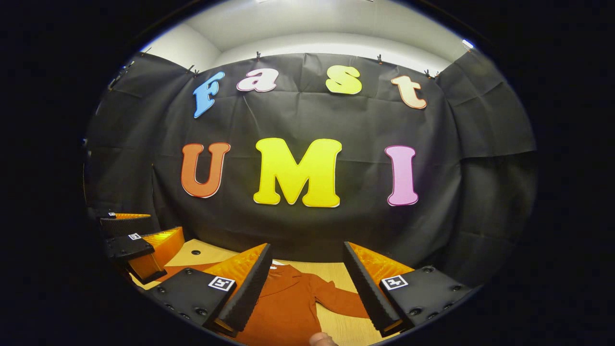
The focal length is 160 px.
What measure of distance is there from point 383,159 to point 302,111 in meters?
0.429

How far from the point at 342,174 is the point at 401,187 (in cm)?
28.1

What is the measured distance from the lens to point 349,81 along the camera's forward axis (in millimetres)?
651

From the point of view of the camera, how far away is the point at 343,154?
2.008 feet

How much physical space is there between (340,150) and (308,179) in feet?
0.621

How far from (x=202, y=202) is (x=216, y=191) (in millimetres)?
111

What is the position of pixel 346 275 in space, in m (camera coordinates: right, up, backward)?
(0.159, -0.468, -0.513)

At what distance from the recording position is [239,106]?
63.4 cm

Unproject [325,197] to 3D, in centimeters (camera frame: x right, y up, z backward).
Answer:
(6.4, -9.3, -60.1)

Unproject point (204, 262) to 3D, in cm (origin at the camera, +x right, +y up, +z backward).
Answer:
(-48.3, -45.0, -48.5)

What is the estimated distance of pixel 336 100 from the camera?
2.099 ft

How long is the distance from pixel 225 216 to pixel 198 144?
421mm

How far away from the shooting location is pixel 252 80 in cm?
64.4

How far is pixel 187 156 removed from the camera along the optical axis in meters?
0.601

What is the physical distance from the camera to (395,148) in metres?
0.612

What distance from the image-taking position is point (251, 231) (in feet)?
2.023

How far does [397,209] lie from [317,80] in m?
0.810

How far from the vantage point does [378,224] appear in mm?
599
